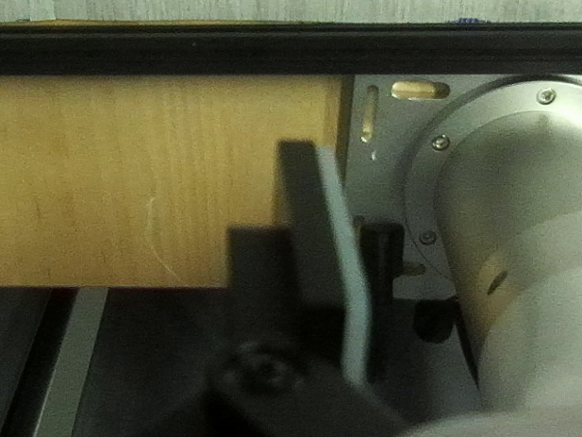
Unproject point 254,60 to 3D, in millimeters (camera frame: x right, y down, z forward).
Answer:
(-18, -76, 488)

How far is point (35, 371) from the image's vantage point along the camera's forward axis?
2.599ft

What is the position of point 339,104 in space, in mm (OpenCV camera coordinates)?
(24, -58, 515)

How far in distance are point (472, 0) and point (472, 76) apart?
37 mm

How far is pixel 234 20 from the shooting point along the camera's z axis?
1.616 ft

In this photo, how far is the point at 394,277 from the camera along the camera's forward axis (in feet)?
1.80

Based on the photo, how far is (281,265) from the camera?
12.9 centimetres

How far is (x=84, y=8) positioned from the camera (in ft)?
1.60

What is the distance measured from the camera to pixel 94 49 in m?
0.49

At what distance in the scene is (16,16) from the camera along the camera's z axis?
1.602ft

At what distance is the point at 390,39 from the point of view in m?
0.49

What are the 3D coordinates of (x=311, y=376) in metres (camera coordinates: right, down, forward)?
(0.002, 0.016, 0.107)

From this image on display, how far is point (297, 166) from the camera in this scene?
13.5 cm
